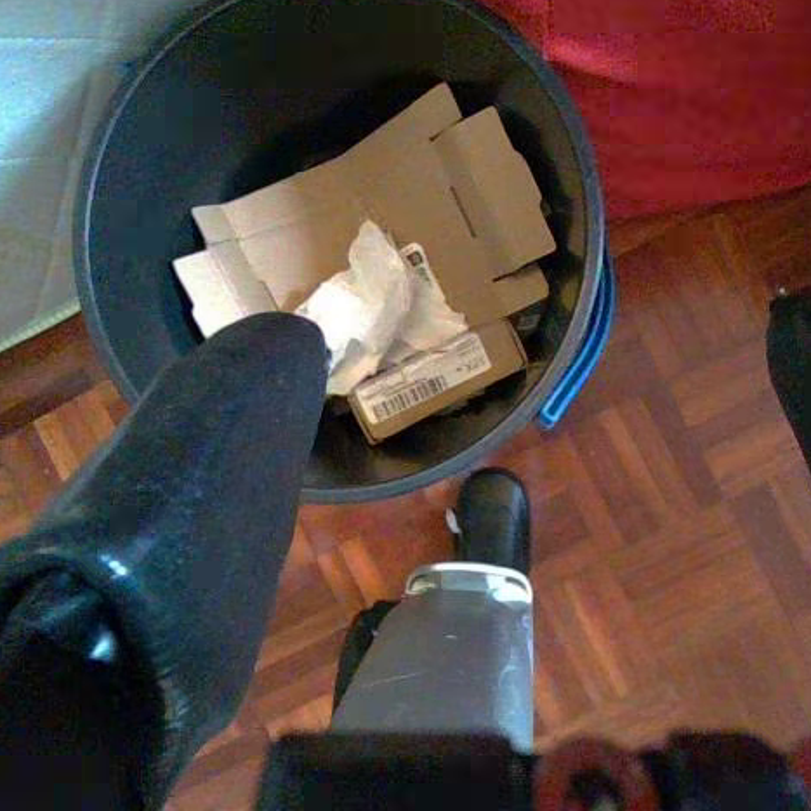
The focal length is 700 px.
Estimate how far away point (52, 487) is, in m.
0.69
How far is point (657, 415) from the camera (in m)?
0.64
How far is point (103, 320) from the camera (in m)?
0.39
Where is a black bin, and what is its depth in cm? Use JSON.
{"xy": [283, 72], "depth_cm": 43.3}
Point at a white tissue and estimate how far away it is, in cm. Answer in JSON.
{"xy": [381, 311], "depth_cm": 48.2}
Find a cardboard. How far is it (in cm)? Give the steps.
Pixel: (485, 355)
Edges: (356, 419), (516, 339)
Span in the image = √((516 − 356)² + (419 − 339)²) = 179 px
Real span ≈ 12.4 cm
Depth = focal length × real span / span in the image = 700 × 12.4 / 179 = 48.5 cm
